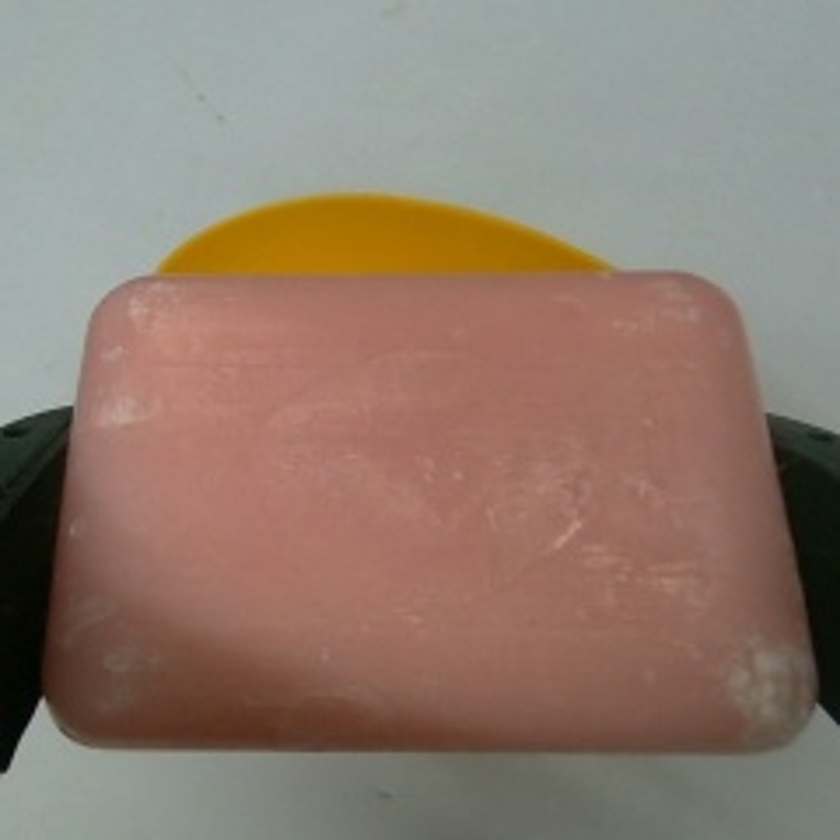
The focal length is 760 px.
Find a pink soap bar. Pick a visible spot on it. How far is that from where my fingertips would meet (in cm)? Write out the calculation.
Where the fingertips would meet: pixel (401, 463), depth ≈ 11.2 cm
Pink soap bar: pixel (428, 540), depth ≈ 7.2 cm
Forward = object depth - fingertip depth = 7.2 - 11.2 = -4.0 cm
Right of the fingertips ≈ -0.1 cm
Down from the fingertips ≈ 0.5 cm
Total distance = √(forward² + right² + down²) = √((-4.0)² + (-0.1)² + 0.5²) = 4.0 cm
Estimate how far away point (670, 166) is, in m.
0.21
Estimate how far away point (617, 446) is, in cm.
7.4
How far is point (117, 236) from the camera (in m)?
0.25
